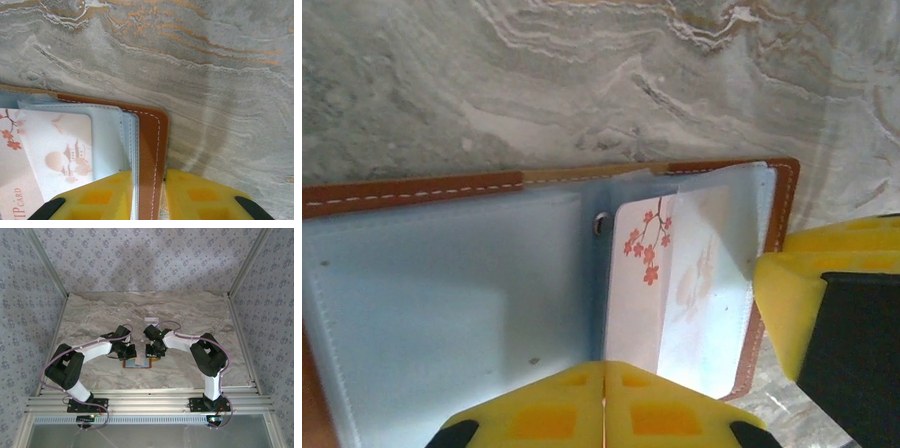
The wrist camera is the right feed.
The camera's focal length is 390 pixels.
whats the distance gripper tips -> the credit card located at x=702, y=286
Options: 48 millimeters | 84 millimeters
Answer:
48 millimeters
